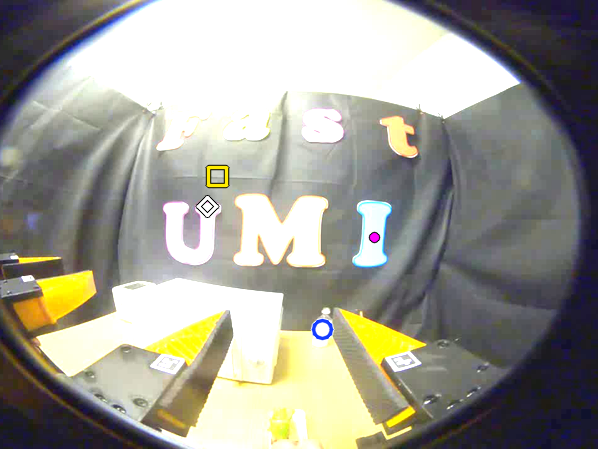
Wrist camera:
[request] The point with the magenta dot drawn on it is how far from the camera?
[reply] 817 mm.
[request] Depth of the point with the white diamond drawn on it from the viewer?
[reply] 779 mm.
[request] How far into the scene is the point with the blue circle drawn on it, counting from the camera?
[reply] 648 mm.
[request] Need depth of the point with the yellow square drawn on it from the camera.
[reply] 787 mm.
